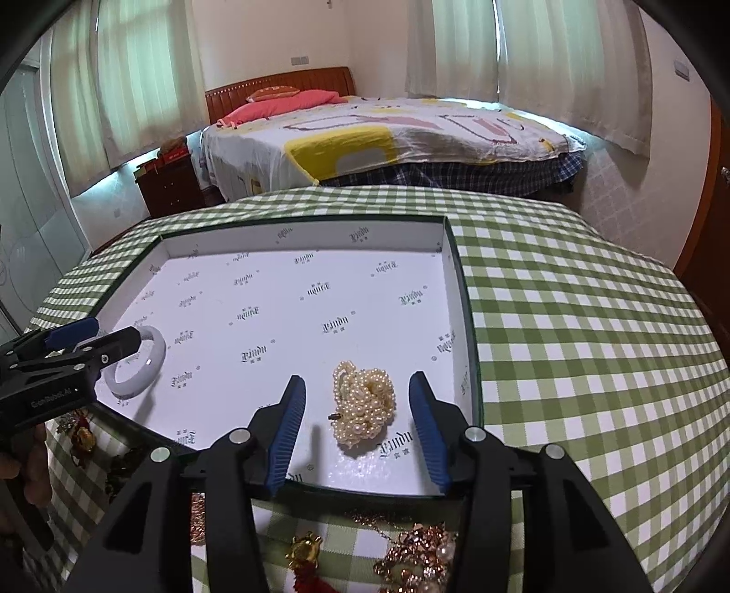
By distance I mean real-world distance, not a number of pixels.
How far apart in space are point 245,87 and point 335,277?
2507 mm

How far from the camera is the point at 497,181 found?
0.696 meters

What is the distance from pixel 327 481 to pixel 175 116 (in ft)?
8.320

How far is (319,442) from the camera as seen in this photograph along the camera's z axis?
13.5cm

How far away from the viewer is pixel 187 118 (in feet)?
4.935

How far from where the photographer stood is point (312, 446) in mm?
134

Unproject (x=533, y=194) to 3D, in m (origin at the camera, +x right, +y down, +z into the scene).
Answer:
(0.707, -0.472, 0.869)

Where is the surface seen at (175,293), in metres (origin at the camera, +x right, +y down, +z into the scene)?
(-0.182, -0.020, 0.241)

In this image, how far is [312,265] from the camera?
0.804 feet

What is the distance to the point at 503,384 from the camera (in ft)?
0.485

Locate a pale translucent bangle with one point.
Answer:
(136,365)

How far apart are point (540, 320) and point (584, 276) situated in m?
0.105

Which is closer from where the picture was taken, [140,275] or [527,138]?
[140,275]

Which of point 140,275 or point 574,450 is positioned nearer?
point 574,450

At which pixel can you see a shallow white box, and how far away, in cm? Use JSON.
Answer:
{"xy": [319, 232], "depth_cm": 25.2}

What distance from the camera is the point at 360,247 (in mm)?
254

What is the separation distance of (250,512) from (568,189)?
1671mm

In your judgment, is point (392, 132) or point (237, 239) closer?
point (237, 239)

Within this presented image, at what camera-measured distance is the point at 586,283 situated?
20.2 cm
